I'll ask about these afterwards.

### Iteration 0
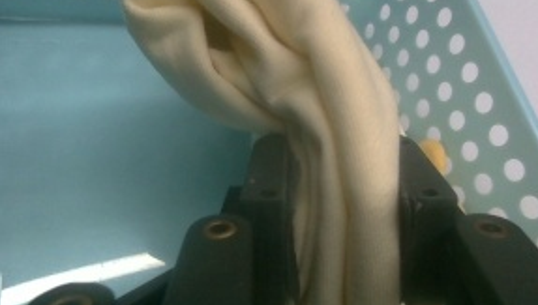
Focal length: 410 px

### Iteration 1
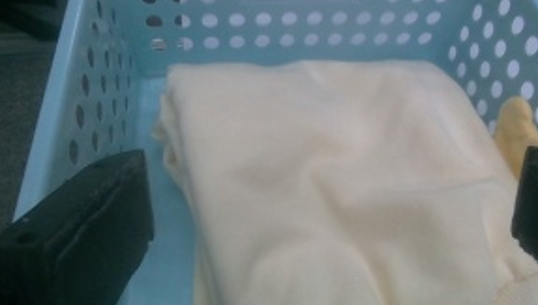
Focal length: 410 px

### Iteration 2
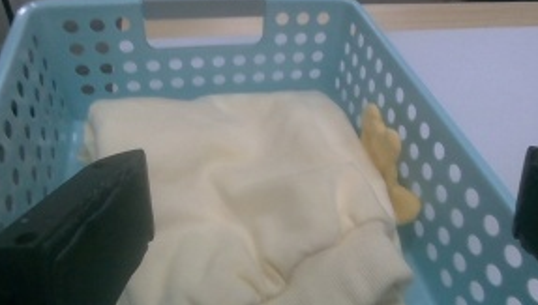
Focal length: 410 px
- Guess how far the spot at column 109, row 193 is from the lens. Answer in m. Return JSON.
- {"answer_m": 0.078}
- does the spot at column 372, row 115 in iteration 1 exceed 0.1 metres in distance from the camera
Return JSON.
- {"answer": true}
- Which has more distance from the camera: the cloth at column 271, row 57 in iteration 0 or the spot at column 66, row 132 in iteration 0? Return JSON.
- {"answer": "spot at column 66, row 132 in iteration 0"}
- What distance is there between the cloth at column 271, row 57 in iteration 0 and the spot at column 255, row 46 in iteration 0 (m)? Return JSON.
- {"answer_m": 0.004}
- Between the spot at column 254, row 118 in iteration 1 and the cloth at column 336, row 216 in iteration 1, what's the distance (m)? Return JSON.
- {"answer_m": 0.056}
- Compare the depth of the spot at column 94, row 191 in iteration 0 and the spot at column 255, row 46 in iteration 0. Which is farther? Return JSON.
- {"answer": "spot at column 94, row 191 in iteration 0"}
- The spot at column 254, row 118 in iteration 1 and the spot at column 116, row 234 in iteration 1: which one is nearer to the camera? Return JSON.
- {"answer": "spot at column 116, row 234 in iteration 1"}
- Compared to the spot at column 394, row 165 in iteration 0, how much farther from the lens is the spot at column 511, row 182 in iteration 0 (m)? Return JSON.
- {"answer_m": 0.066}
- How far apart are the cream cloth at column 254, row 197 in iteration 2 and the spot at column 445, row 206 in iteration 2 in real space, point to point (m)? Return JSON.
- {"answer_m": 0.096}
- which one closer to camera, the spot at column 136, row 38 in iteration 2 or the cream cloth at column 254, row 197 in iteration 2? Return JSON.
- {"answer": "cream cloth at column 254, row 197 in iteration 2"}
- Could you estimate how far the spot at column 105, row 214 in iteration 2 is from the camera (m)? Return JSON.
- {"answer_m": 0.076}
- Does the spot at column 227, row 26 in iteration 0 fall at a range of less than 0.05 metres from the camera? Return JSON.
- {"answer": false}
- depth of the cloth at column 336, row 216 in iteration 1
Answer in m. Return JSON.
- {"answer_m": 0.167}
